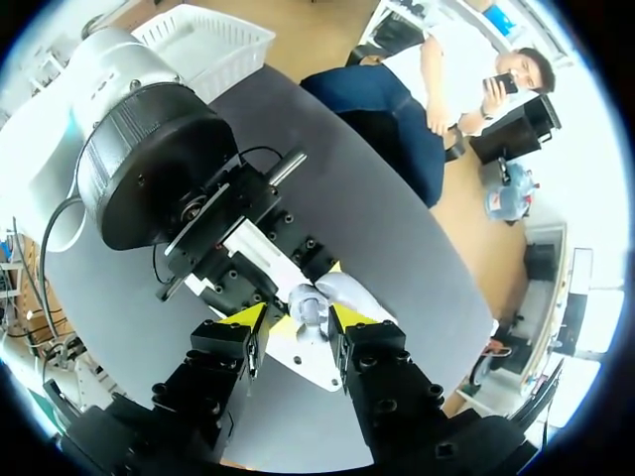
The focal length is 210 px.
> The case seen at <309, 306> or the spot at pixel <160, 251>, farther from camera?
spot at pixel <160, 251>
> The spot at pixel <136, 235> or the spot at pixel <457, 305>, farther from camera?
spot at pixel <457, 305>
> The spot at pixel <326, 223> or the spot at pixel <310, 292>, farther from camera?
spot at pixel <326, 223>
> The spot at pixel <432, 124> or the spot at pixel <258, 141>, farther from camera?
spot at pixel <432, 124>
